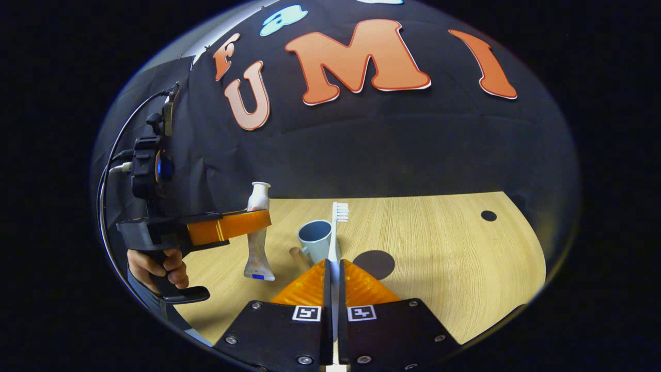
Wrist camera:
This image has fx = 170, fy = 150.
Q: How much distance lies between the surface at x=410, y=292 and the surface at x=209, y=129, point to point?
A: 104.9 centimetres.
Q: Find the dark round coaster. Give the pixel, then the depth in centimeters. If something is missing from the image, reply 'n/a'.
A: x=376, y=262, 28.9 centimetres
